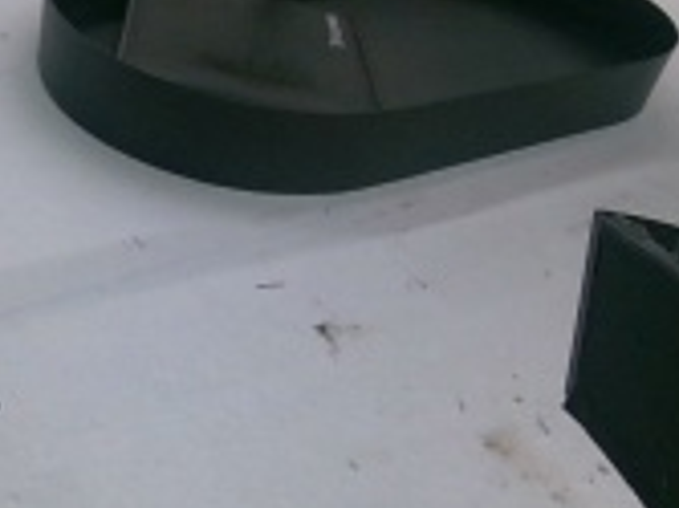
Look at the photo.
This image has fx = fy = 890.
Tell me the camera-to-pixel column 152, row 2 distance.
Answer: 0.340 m.
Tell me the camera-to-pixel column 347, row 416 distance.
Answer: 0.213 m.
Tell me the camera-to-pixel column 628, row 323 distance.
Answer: 0.102 m.
